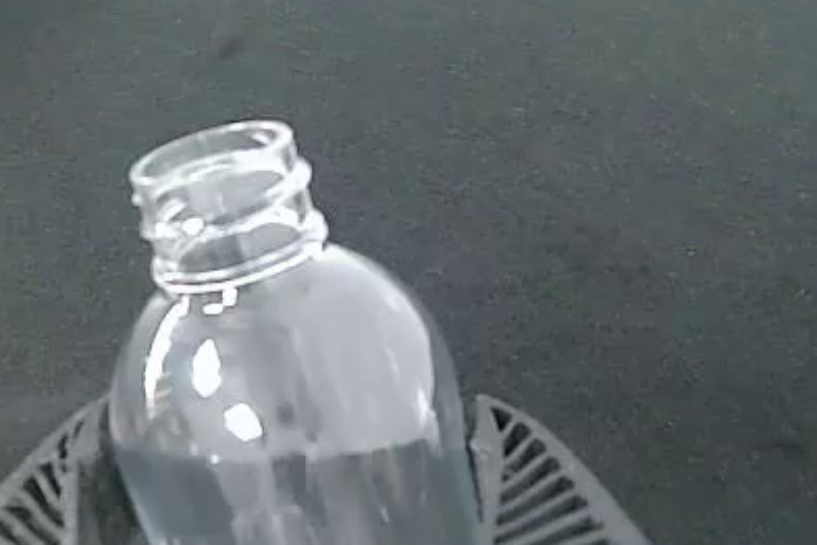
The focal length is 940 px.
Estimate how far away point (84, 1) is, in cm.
40.6
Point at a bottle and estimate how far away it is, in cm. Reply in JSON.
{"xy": [290, 446], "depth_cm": 11.0}
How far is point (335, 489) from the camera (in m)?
0.111
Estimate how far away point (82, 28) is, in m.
0.394
